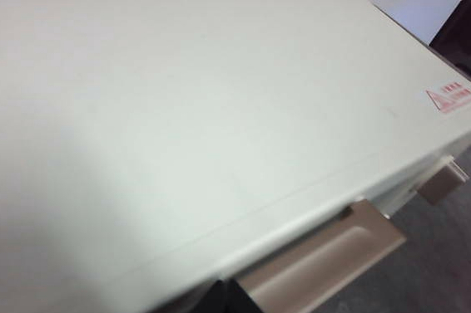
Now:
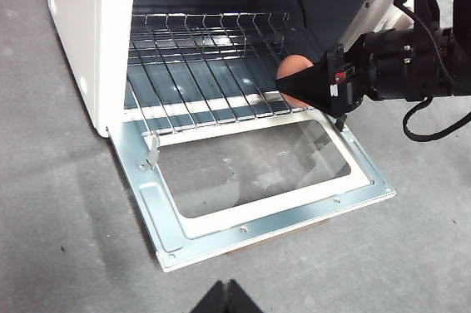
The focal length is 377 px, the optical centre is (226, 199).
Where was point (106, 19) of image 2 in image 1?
out of view
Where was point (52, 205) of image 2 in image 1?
out of view
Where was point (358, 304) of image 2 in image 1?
out of view
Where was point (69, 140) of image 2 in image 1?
out of view
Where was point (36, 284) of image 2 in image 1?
out of view
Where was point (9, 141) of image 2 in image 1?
out of view
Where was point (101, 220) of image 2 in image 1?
out of view
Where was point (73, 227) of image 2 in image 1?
out of view
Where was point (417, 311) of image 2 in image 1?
out of view
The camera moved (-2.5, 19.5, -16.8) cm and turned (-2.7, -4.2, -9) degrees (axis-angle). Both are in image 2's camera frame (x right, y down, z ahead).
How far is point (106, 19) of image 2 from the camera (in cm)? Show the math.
Match in image 1: out of view, so can't triangulate
Estimated depth ≈ 27.3 cm
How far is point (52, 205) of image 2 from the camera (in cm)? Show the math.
Match in image 1: out of view, so can't triangulate
Estimated depth ≈ 36.1 cm
